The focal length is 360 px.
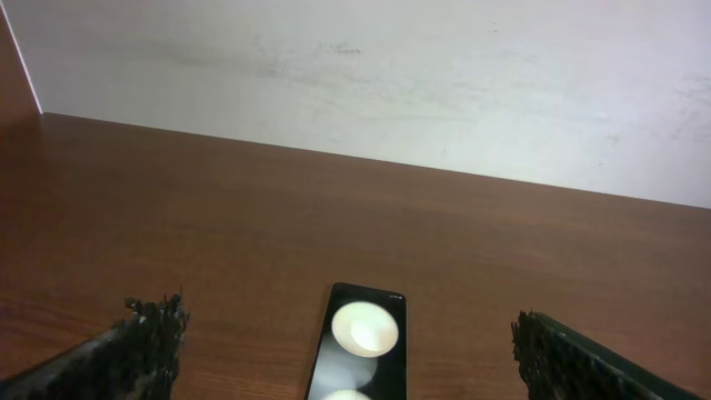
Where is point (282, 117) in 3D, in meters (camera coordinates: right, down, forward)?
(-0.122, -0.139, 0.598)

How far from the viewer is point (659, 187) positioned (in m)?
0.620

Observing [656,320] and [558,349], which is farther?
[656,320]

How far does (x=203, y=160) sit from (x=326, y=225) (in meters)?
0.236

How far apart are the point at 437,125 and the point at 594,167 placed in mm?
282

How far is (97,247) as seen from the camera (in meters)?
0.354

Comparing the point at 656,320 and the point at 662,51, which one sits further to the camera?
the point at 662,51

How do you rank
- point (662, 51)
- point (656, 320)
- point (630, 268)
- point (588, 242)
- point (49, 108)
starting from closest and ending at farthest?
point (656, 320) < point (630, 268) < point (588, 242) < point (662, 51) < point (49, 108)

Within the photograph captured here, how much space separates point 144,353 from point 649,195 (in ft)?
2.581

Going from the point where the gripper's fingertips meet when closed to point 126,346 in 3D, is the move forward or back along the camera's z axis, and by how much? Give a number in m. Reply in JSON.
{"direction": "back", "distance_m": 0.021}

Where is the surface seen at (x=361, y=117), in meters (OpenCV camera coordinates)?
(0.009, -0.137, 0.590)

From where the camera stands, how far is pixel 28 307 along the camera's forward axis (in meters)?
0.286

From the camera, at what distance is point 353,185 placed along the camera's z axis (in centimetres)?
53.6

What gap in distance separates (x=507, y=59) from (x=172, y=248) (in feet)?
1.686

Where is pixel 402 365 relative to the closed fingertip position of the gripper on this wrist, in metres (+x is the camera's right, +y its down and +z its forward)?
(0.037, 0.095, 0.186)

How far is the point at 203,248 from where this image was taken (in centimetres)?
37.4

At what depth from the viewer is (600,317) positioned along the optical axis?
36.0 centimetres

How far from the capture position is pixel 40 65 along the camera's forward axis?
57.6 cm

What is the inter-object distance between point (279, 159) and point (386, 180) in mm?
173

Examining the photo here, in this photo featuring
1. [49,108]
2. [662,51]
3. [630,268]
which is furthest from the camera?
[49,108]

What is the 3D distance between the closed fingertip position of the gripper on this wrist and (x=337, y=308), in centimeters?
23.8

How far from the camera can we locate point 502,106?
568mm

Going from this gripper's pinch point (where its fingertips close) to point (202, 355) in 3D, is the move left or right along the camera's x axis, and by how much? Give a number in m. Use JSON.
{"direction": "left", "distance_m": 0.115}

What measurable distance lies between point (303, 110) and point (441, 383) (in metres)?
0.452

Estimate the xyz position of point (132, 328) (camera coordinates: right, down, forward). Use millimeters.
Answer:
(-49, 28, 79)

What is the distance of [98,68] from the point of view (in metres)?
0.573

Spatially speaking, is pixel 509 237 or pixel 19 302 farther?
pixel 509 237
